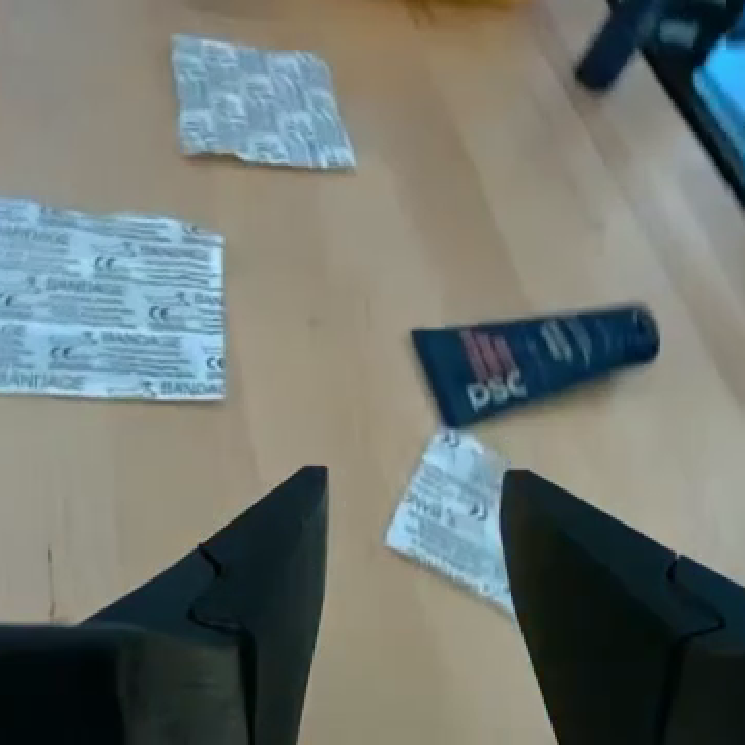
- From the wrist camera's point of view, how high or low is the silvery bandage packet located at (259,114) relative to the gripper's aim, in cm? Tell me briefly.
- Moving 6.5 centimeters up aligns it.
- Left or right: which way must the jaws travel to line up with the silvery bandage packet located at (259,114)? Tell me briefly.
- The silvery bandage packet located at (259,114)? left.
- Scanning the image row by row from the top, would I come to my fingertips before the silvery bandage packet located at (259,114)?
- No.
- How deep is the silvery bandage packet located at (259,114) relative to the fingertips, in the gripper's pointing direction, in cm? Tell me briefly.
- About 25.8 centimeters along the axis.
